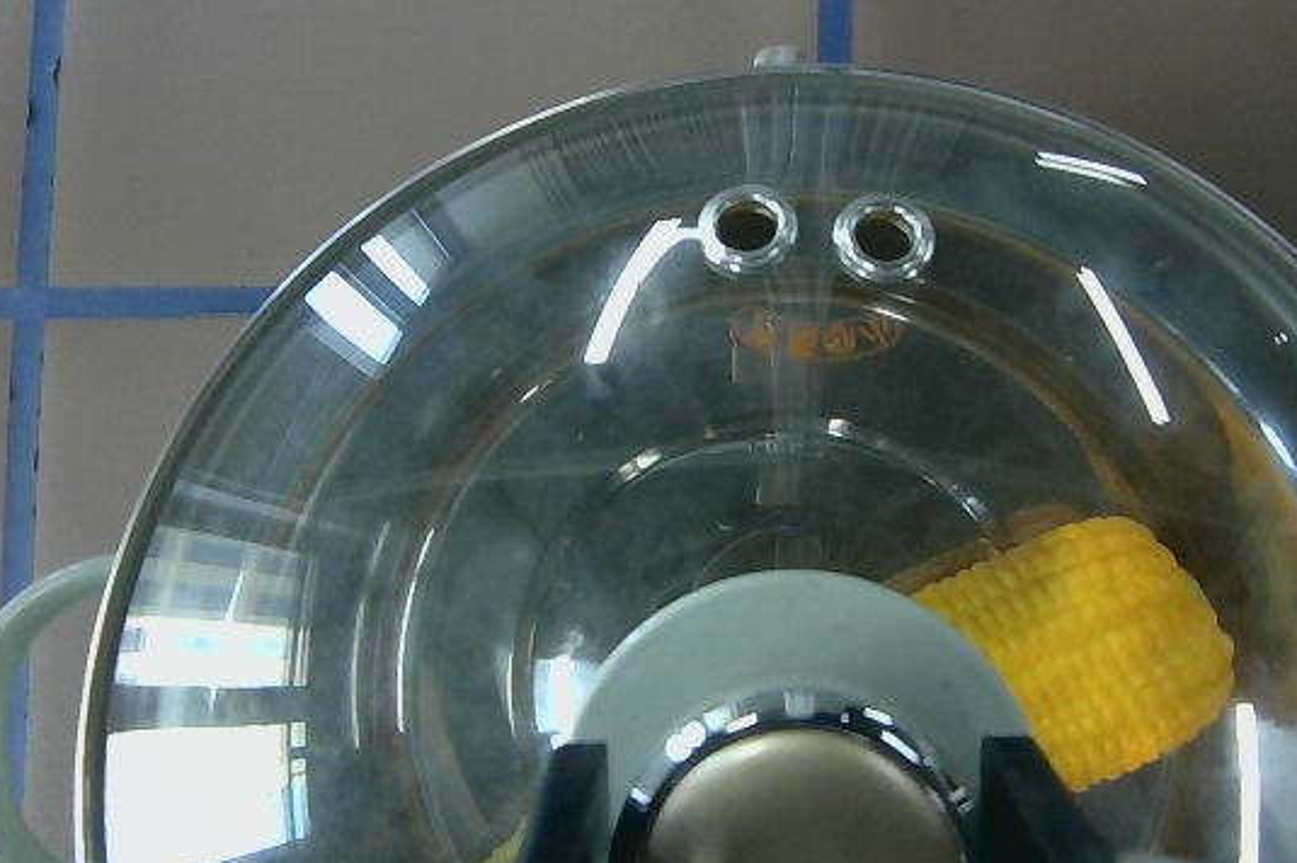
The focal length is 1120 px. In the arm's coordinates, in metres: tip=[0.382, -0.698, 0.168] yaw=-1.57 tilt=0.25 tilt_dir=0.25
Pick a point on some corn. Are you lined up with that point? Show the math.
Corn: at (1104, 638)
Where the gripper would land: (793, 799)
Gap right in the image ≈ 0.063 m
Gap up in the image ≈ 0.016 m
Image right, in the arm's axes = (cos(yaw), sin(yaw)) = (cos(-1.57), sin(-1.57)) = (0.001, -1.000)
Image up, in the arm's axes = (-sin(yaw), cos(yaw)) = (1.000, 0.001)
Move = gap right · image right + gap up · image up = 0.063 · (0.001, -1.000) + 0.016 · (1.000, 0.001) = (0.016, -0.063) m
Target = tip + move = (0.382, -0.698) + (0.016, -0.063) = (0.398, -0.761) m
Length of the move = √(0.016² + (-0.063)²) = 0.065 m
Lined up (within 0.02 m)? 0.065 ≥ 0.02, so no
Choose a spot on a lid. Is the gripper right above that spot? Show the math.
Lid: at (561, 415)
Where the gripper would land: (793, 799)
Gap right in the image ≈ -0.048 m
Gap up in the image ≈ 0.064 m
Image right, in the arm's axes = (cos(yaw), sin(yaw)) = (cos(-1.57), sin(-1.57)) = (0.001, -1.000)
Image up, in the arm's axes = (-sin(yaw), cos(yaw)) = (1.000, 0.001)
Move = gap right · image right + gap up · image up = -0.048 · (0.001, -1.000) + 0.064 · (1.000, 0.001) = (0.064, 0.048) m
Target = tip + move = (0.382, -0.698) + (0.064, 0.048) = (0.446, -0.650) m
Length of the move = √(0.064² + 0.048²) = 0.080 m
Lined up (within 0.02 m)? 0.080 ≥ 0.02, so no
